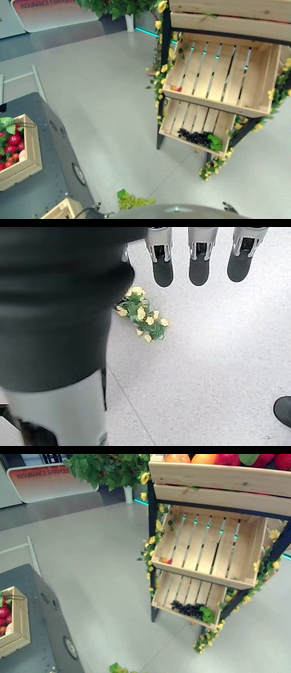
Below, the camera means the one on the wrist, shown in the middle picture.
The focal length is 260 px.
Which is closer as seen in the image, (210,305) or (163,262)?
(163,262)

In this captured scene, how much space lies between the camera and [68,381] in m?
0.06

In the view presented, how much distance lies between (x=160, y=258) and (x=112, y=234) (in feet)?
0.40

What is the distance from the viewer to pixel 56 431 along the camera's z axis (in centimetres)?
7.0

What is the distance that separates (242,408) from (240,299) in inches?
10.98

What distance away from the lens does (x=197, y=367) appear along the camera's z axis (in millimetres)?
683

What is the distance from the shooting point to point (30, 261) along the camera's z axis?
0.05 metres

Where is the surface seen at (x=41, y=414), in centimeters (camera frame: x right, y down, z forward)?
(-2.6, 2.0, 6.7)

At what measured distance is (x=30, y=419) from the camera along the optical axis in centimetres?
6.8

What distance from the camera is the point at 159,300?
766 mm

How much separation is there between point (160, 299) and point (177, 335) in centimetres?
12.3

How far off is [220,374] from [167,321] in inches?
8.31

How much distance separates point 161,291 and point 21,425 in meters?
0.72

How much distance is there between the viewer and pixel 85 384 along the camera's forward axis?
68 mm

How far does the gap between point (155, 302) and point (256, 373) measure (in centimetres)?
34.7

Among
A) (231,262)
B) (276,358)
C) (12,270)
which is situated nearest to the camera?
(12,270)

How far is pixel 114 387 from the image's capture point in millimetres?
784

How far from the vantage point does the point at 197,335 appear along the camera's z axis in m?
0.70

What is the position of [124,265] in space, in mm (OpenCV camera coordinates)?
(-5, -17, 63)

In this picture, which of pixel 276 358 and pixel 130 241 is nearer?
pixel 130 241

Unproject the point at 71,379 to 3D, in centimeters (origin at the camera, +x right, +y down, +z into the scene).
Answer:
(-1.8, 1.0, 6.4)

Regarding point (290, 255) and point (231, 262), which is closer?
point (231, 262)

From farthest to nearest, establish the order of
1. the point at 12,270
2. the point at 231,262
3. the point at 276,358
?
1. the point at 276,358
2. the point at 231,262
3. the point at 12,270
